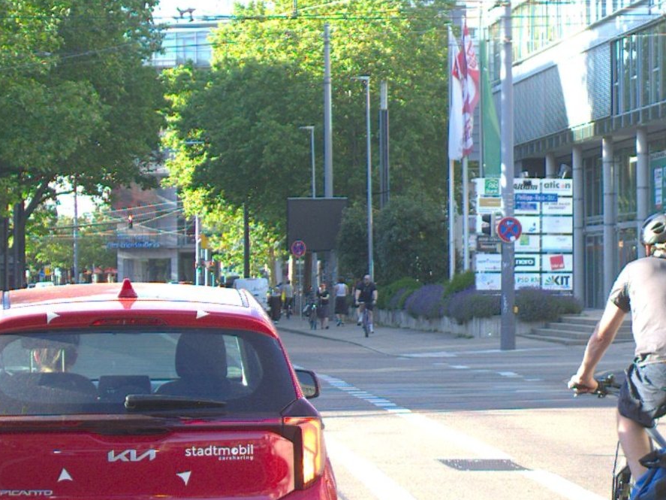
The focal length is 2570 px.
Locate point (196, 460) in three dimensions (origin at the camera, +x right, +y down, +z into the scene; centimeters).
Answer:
(-49, 75, 921)

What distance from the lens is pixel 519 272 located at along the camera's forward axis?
223 ft

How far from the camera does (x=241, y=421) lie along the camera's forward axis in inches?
364

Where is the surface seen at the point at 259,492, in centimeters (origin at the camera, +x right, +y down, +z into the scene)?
(-27, 87, 925)

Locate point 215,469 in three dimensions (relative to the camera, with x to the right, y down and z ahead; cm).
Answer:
(-42, 78, 921)

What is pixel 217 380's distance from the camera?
9.39m

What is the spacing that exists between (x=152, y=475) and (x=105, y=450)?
0.19m

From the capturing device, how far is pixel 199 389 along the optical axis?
367 inches

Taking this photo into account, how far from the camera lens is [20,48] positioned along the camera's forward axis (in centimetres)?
6289

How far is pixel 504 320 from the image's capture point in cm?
6710

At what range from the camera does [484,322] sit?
225 ft

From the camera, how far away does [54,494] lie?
9182mm

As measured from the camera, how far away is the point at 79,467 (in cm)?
918

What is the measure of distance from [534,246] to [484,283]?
12.8 metres

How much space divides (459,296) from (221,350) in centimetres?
6436
